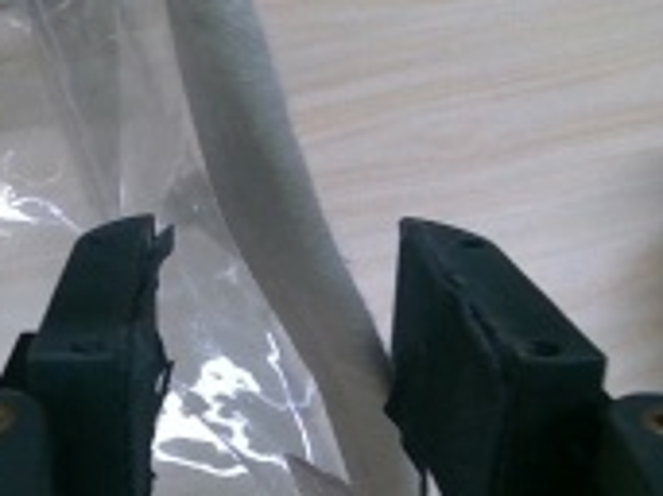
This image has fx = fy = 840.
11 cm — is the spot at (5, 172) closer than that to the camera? No.
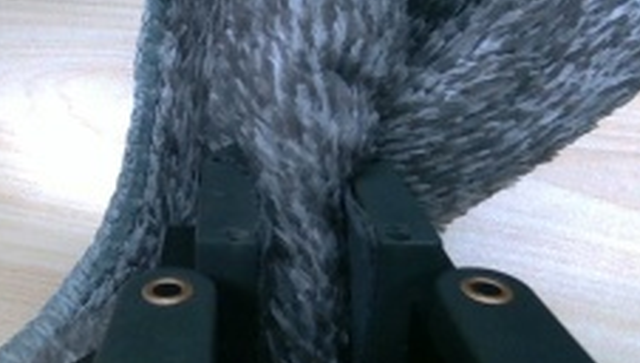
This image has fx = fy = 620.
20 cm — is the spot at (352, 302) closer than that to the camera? Yes.
